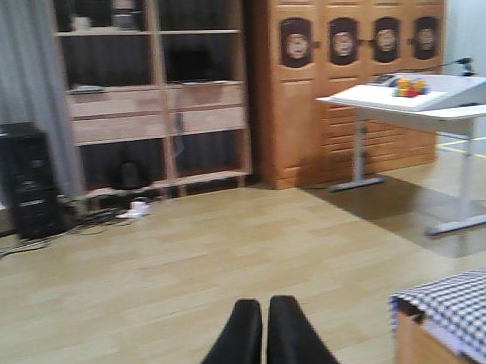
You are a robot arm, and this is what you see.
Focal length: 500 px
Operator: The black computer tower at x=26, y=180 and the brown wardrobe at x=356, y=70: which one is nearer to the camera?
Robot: the black computer tower
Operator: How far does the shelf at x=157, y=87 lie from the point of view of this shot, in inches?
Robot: 130.4 inches
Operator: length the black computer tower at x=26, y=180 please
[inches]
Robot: 28.6 inches
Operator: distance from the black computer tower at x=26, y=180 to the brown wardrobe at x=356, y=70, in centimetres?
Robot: 242.2 centimetres
